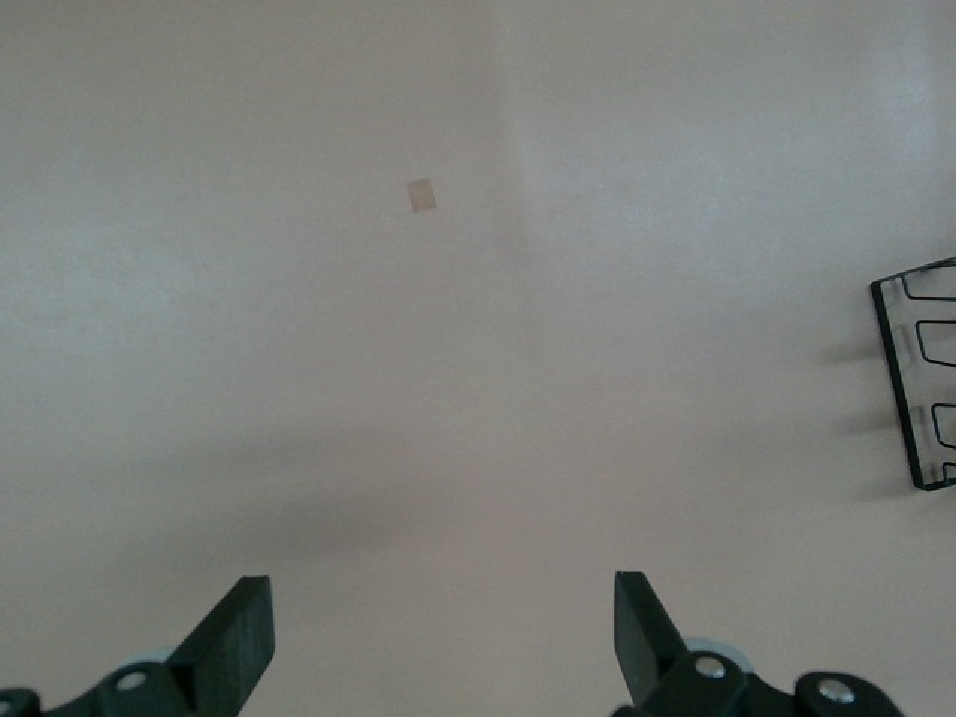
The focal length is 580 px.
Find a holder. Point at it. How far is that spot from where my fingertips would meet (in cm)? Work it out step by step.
Where the fingertips would meet: at (446, 583), depth ≈ 16.4 cm
Holder: at (917, 374), depth ≈ 58.9 cm
Forward = object depth - fingertip depth = 58.9 - 16.4 = 42.5 cm
Right of the fingertips ≈ 45.7 cm
Down from the fingertips ≈ -5.3 cm
Distance = √(forward² + right² + down²) = √(42.5² + 45.7² + (-5.3)²) = 62.6 cm
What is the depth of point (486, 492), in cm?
59.3
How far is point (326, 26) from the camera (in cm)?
54.7
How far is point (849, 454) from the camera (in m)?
0.597
